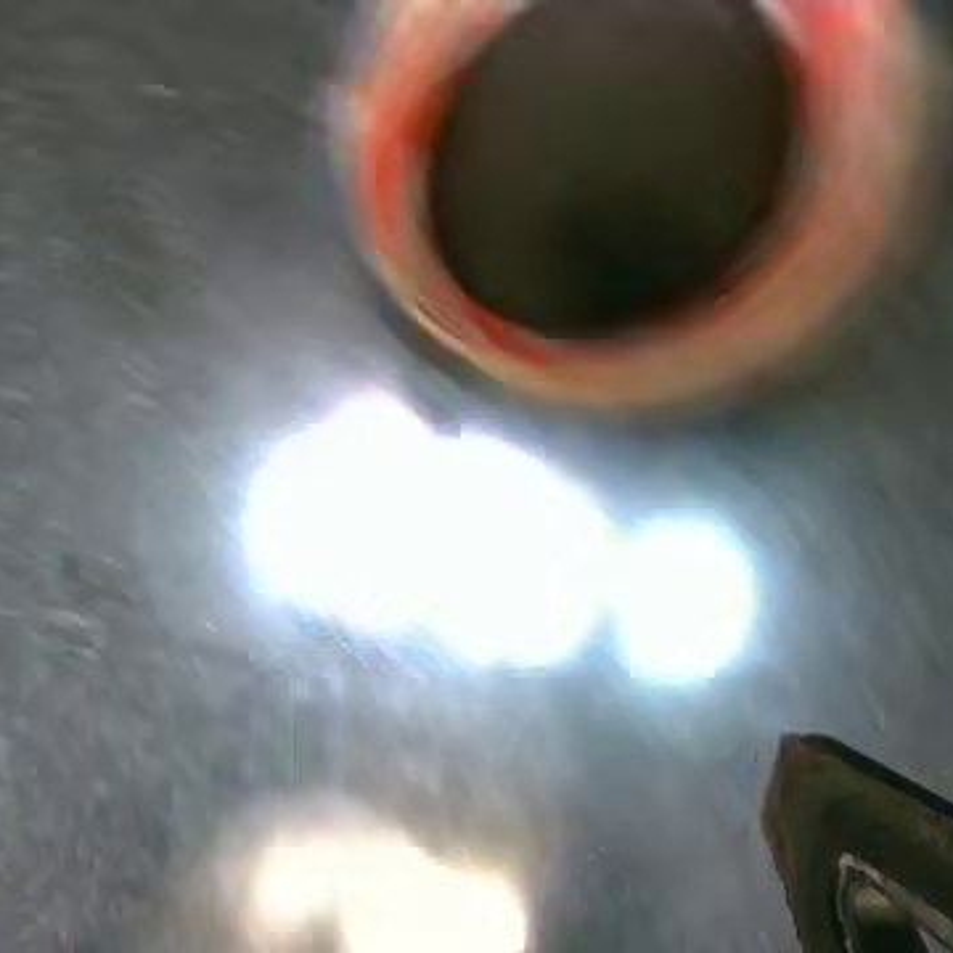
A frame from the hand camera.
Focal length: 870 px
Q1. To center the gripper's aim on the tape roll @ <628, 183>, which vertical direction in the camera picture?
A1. Up.

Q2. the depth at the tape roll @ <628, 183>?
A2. 18.7cm.

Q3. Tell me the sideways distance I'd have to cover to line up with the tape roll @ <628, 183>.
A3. 5.3cm to the right.

